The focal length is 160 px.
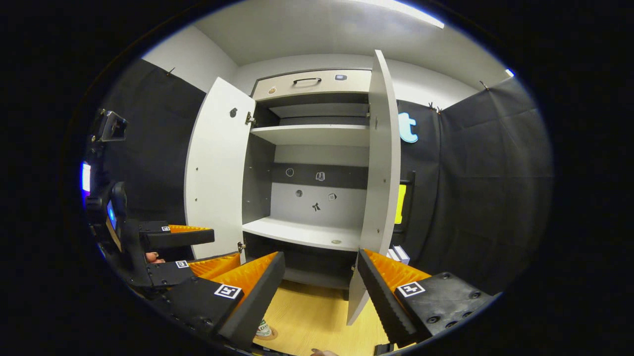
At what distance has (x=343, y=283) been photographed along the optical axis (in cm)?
55.5

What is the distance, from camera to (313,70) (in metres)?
0.507

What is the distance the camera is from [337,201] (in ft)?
2.492

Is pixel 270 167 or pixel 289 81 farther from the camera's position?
pixel 270 167

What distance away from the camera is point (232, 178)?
0.514 meters

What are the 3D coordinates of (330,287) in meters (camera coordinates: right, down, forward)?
(0.052, 0.506, 0.532)

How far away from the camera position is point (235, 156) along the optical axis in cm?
51.4

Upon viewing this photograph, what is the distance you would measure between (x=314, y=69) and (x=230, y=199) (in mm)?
680

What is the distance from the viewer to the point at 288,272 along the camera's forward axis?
60.8 centimetres

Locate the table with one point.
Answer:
(307, 311)

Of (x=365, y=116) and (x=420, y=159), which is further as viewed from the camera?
(x=420, y=159)

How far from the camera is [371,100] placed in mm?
417

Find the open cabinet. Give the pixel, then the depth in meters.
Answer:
(312, 163), 0.787 meters

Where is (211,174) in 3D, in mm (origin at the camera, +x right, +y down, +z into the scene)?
(-332, -25, 415)

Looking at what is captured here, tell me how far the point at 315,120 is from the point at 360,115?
9.50 inches

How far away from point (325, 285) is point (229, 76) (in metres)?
2.526

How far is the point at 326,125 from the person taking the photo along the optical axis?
0.522 meters

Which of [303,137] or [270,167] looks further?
[270,167]

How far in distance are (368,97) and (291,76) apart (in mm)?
339
